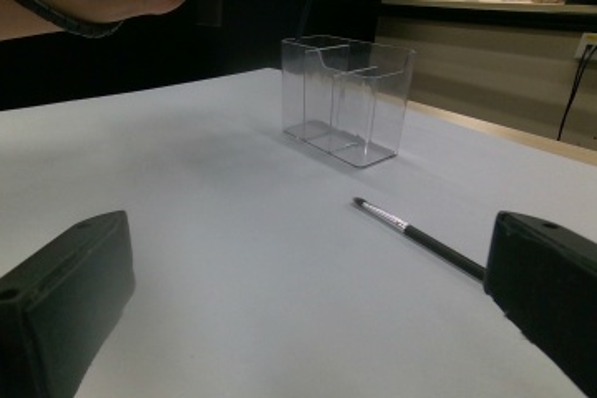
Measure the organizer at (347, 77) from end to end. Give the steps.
Actual size ~ 12.9 cm
Edges: (283, 91), (404, 111)
Apparent size = sqrt((404 - 283)**2 + (111 - 91)**2) = 123 px
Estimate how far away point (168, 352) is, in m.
0.180
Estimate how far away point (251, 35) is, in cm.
104.0
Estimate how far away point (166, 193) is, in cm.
31.0
